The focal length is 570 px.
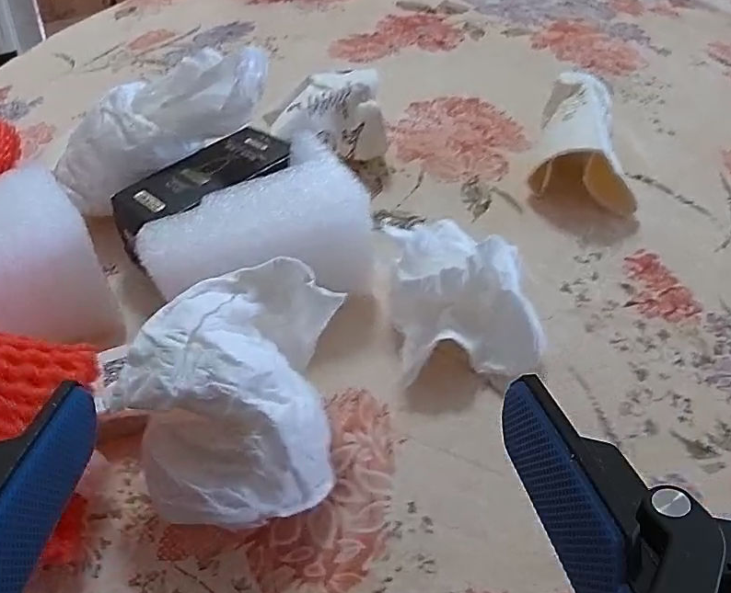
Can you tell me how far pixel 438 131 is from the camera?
13.86 inches

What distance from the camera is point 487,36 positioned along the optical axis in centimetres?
48.6

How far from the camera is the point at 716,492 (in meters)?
0.169

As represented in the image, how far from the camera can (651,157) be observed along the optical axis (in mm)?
331

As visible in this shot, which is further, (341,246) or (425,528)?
(341,246)

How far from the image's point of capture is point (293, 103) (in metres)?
0.288

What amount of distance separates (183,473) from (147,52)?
466 mm

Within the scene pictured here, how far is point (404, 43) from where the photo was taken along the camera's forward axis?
47.0cm

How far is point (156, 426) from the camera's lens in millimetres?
146

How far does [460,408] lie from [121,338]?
0.142 meters

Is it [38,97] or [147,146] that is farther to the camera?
[38,97]

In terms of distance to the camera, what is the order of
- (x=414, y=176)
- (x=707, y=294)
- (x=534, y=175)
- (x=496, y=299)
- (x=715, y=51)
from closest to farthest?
(x=496, y=299) < (x=707, y=294) < (x=534, y=175) < (x=414, y=176) < (x=715, y=51)

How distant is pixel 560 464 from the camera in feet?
0.317

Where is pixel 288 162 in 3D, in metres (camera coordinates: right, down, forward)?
(-0.036, -0.063, 0.261)

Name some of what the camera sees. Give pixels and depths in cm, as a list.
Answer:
- crumpled white tissue (234,413): 14.1 cm

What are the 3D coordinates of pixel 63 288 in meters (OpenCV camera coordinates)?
(-0.115, -0.001, 0.195)

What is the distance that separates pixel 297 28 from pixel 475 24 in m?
0.178

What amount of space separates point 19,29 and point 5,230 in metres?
3.392
